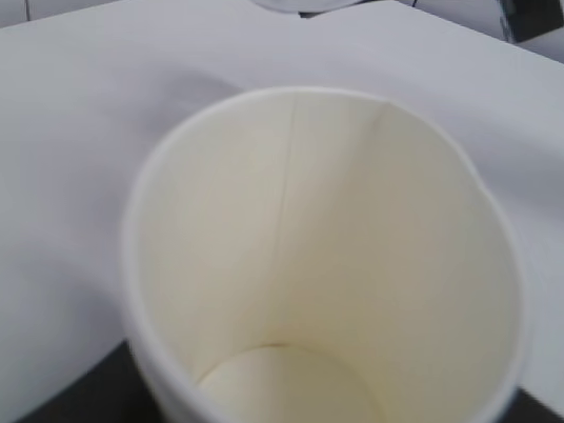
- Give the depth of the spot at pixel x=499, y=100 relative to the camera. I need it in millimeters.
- The spot at pixel x=499, y=100 sits about 455 mm away.
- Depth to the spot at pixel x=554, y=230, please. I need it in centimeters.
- It's roughly 30.7 cm from the lens.
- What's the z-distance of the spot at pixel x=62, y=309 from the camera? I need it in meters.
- 0.200 m or so.
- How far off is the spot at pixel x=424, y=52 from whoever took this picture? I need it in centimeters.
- Close to 51.6 cm.
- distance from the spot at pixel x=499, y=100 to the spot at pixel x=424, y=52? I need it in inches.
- About 4.0 in apart.
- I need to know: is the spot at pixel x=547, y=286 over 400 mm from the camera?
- No.
